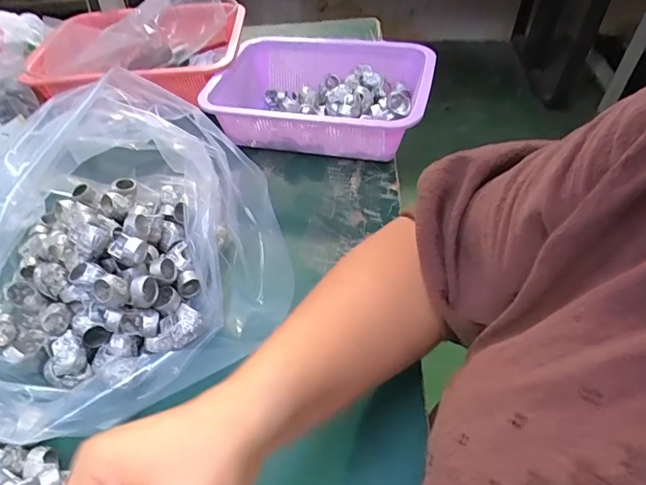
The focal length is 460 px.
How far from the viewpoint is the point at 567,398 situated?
7.83 inches

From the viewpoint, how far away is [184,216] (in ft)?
1.401

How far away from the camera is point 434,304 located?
11.76 inches

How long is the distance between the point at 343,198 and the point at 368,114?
0.117 m

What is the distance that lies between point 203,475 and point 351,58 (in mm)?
549

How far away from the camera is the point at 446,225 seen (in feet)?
1.008

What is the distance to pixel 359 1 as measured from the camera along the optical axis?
2112mm

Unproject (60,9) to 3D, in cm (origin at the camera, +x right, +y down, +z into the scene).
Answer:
(-94.2, -83.3, 157.7)

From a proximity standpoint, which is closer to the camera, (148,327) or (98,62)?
(148,327)

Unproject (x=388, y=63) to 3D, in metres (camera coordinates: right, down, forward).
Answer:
(0.084, -0.232, 0.605)

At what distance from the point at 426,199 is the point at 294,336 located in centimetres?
12.4

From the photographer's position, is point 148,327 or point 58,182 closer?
point 148,327

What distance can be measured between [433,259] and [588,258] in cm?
9.7

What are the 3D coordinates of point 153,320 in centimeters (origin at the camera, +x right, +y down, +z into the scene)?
(-14.2, 6.5, 37.3)

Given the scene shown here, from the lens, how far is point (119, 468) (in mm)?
192

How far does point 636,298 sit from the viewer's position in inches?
7.55

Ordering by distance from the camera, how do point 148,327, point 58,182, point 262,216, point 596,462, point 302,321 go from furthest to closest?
point 58,182, point 262,216, point 148,327, point 302,321, point 596,462

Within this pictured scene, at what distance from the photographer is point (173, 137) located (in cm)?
39.8

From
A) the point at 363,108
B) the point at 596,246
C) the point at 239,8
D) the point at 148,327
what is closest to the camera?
the point at 596,246

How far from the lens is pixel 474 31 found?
7.863ft

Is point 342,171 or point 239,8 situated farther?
point 239,8

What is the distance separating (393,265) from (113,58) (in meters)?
0.519

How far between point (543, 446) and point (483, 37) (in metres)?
2.733
